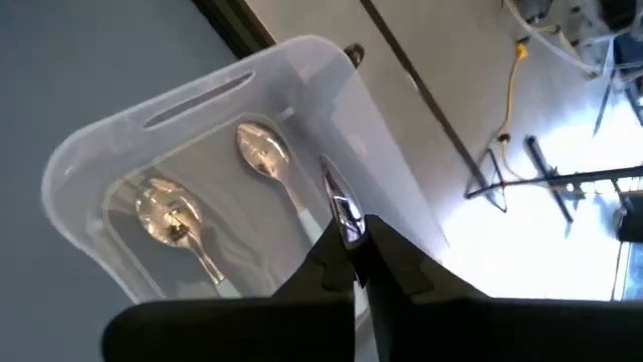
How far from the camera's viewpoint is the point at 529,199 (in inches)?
80.02

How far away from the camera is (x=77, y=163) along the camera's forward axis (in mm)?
167

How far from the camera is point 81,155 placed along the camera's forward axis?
6.63 inches

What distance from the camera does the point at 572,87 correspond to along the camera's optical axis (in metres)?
2.696

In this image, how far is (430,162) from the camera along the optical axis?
1614 mm

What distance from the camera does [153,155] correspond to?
186 mm

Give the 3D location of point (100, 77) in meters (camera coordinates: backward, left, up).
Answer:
(-0.177, 0.119, 0.056)

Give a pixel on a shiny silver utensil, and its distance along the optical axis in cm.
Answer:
(341,210), 10.4 cm

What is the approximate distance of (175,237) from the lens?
0.605 ft

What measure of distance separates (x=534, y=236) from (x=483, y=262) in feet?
1.887

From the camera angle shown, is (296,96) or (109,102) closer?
(109,102)

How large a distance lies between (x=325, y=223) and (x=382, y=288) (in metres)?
0.164

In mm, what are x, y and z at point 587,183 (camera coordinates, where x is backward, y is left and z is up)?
(-2163, -1783, -14)

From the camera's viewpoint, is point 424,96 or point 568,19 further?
point 568,19

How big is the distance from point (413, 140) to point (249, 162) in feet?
4.772

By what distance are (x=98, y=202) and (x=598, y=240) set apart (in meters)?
3.224

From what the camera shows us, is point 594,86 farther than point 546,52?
Yes

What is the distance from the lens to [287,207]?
0.227m
